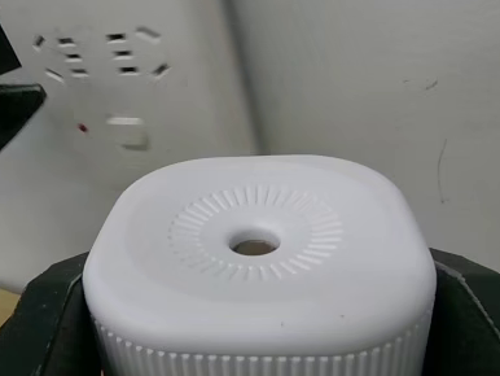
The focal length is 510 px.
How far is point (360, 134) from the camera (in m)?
0.20
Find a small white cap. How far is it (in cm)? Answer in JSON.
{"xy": [264, 367], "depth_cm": 6.6}
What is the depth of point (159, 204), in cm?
9.6
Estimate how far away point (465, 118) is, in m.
0.18
